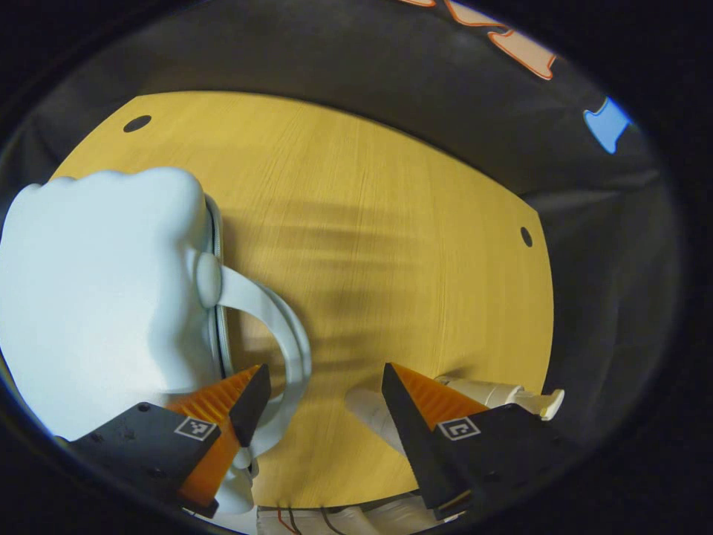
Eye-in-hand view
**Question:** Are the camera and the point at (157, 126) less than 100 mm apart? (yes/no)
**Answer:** no

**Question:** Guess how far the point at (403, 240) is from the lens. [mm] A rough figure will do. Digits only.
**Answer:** 308

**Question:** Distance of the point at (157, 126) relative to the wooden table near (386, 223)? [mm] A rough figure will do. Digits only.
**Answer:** 407

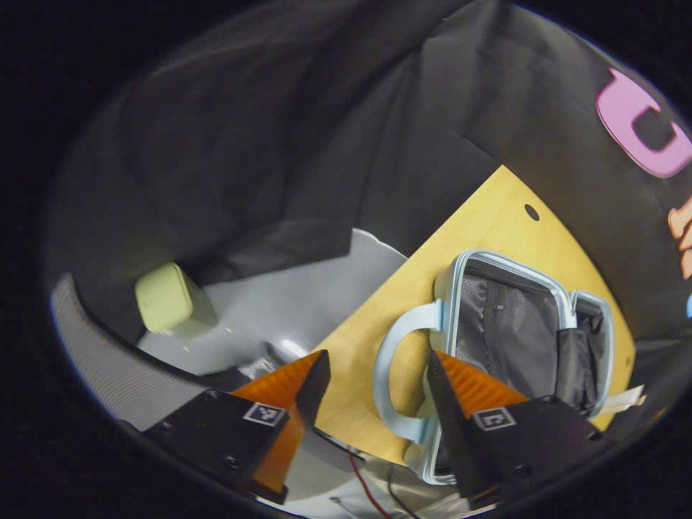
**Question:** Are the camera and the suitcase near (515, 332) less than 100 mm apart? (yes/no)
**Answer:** no

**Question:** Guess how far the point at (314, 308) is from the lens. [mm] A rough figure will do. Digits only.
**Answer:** 831

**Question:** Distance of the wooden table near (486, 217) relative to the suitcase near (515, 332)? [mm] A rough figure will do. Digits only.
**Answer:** 261

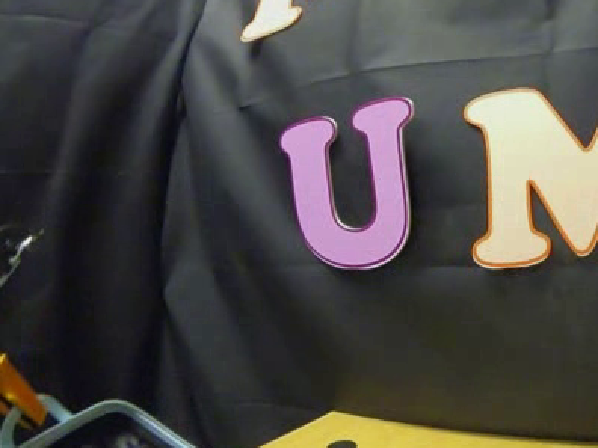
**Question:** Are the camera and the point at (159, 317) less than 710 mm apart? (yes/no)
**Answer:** no

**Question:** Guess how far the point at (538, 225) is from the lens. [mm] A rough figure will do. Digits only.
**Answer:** 651

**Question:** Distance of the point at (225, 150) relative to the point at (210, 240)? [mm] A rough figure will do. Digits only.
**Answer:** 227

